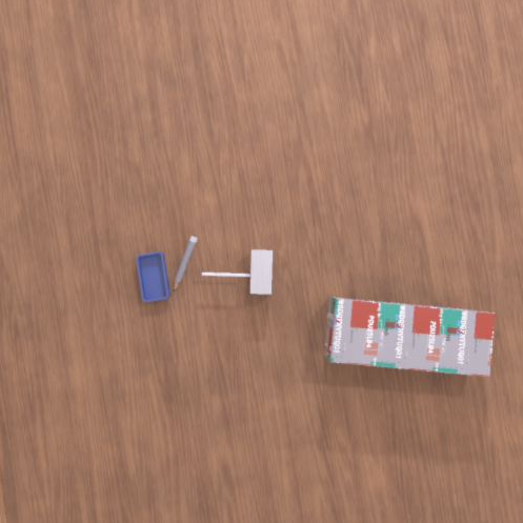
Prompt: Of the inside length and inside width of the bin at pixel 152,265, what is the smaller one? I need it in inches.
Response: 1.3 in

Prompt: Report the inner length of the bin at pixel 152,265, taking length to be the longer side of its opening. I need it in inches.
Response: 2.5 in

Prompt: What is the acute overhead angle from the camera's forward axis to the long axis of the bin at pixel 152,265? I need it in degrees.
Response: 11°

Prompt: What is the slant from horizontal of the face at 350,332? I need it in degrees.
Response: 0°

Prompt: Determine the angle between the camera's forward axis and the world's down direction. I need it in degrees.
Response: 2°

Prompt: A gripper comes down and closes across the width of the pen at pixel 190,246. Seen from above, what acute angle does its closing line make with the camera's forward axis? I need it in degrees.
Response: 69°

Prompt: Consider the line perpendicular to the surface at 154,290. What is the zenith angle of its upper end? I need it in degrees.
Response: 0°

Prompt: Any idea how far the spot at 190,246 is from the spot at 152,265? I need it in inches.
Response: 2.5 in

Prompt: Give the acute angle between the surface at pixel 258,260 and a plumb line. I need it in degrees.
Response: 90°

